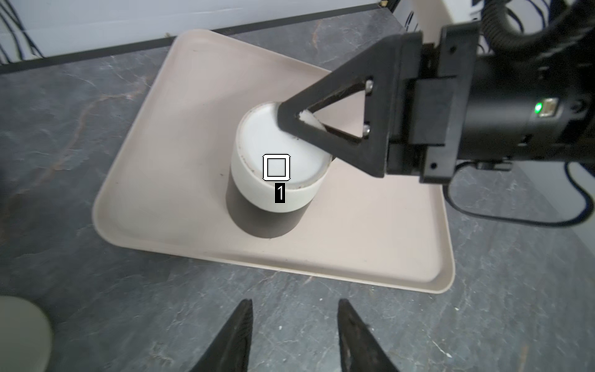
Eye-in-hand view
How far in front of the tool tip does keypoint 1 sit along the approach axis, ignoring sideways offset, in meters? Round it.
0.07

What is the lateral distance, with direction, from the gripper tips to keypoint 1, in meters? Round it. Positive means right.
-0.01

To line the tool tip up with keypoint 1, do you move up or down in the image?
up

